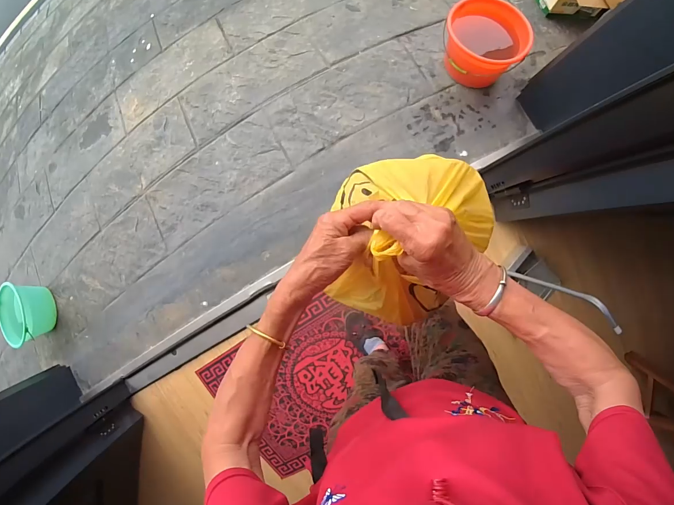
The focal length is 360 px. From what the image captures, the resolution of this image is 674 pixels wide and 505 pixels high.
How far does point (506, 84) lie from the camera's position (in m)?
1.21

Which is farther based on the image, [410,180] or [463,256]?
[410,180]

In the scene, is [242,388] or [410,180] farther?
[410,180]

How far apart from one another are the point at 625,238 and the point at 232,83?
1765 millimetres

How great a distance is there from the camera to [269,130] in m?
1.28

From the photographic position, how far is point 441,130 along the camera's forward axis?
1224mm

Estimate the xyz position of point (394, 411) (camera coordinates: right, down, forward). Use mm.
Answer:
(63, 189, 390)

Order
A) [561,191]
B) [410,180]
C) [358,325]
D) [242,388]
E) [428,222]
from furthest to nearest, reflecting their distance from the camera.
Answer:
[358,325]
[561,191]
[410,180]
[242,388]
[428,222]

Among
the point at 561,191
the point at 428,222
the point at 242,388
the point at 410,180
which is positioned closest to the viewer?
the point at 428,222

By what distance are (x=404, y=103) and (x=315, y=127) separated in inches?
13.64

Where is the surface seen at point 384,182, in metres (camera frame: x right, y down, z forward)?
(0.057, -0.087, 0.429)

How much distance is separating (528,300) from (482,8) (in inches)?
45.12

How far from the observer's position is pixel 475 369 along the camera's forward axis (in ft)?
1.79

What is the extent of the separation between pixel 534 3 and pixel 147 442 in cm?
277.0

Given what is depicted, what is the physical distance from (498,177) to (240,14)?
1335 millimetres

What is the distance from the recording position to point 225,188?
4.299 ft

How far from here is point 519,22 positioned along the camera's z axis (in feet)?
3.04

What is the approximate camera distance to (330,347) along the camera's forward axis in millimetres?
1271

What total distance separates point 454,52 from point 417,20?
38.6cm

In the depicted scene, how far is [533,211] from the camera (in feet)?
3.05

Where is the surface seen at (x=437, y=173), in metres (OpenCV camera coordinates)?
(0.124, -0.100, 0.428)

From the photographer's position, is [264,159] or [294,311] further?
[264,159]

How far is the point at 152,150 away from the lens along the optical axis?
1.34 m
